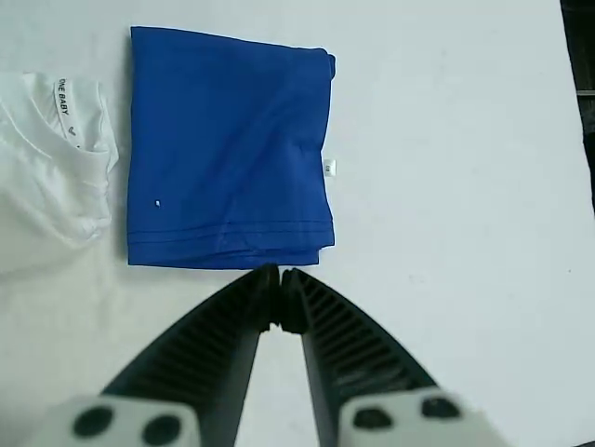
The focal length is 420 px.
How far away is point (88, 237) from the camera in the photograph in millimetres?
279

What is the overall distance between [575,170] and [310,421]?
349mm

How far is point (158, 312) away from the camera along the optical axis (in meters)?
0.288

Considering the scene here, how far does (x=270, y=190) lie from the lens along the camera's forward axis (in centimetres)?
29.3

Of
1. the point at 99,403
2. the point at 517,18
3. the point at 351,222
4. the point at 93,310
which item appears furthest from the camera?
the point at 517,18

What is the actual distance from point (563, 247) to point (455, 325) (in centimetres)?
14.4

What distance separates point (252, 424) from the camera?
299mm

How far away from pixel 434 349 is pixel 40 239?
0.304 metres

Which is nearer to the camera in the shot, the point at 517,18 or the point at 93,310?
the point at 93,310

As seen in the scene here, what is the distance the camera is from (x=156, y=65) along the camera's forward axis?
11.32 inches

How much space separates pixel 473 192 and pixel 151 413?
360mm

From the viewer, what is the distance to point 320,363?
0.300 feet

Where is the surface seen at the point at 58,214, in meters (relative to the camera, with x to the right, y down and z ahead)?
(-0.163, -0.006, 0.275)

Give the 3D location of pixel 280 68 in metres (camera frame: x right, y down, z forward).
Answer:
(-0.020, -0.113, 0.307)

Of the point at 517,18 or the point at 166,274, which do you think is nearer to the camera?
the point at 166,274

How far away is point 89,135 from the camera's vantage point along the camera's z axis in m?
0.286

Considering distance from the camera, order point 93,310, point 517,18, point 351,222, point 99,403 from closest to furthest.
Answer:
point 99,403 → point 93,310 → point 351,222 → point 517,18

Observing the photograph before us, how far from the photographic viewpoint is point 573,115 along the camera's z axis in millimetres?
427

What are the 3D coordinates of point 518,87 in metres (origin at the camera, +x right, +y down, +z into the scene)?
(0.205, -0.133, 0.409)

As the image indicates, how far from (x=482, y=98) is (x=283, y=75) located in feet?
0.664

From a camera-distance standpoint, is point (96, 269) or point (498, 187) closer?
point (96, 269)

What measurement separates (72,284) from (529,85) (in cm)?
43.3

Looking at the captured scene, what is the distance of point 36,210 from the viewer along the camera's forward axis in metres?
0.271
